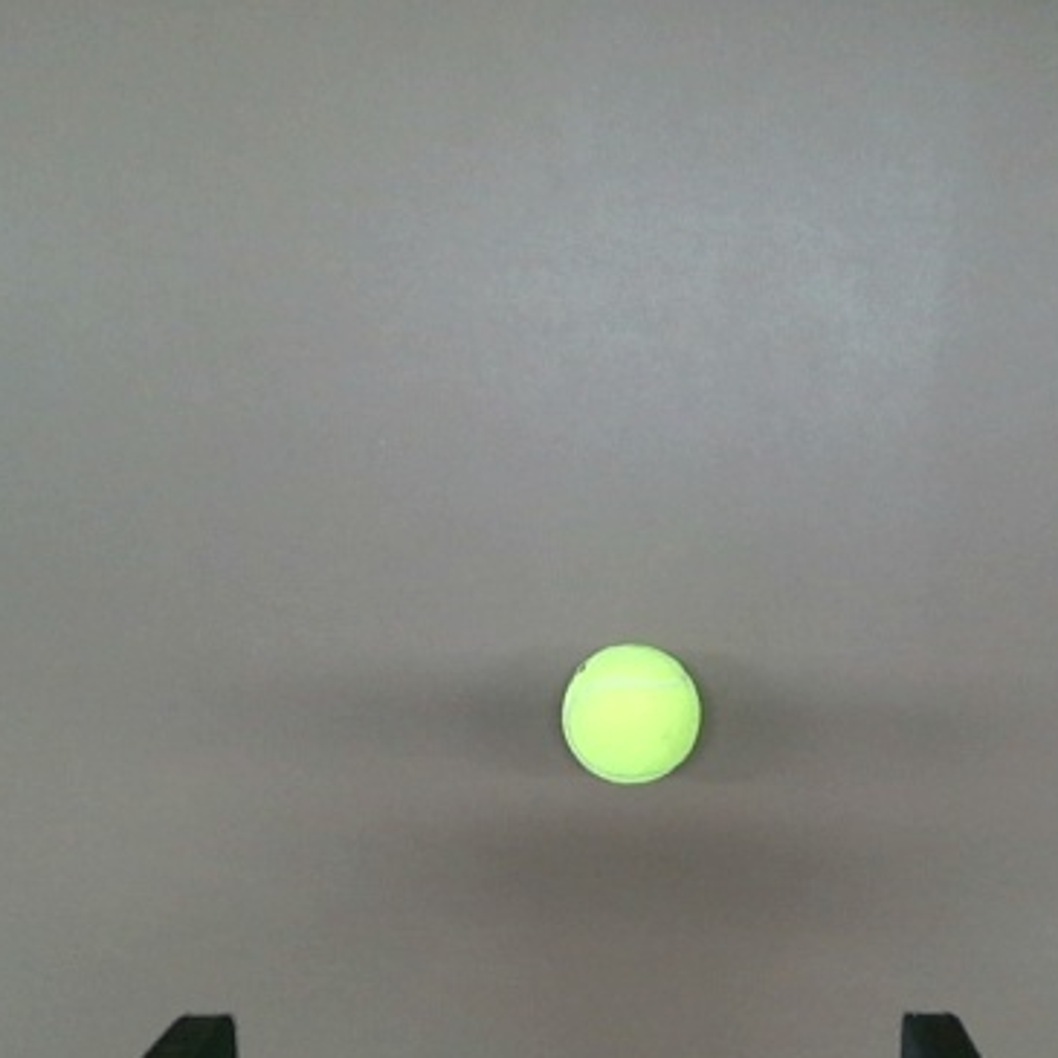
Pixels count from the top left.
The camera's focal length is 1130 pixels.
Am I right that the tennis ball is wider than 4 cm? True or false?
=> True.
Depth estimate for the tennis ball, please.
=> Approx. 44.8 cm.
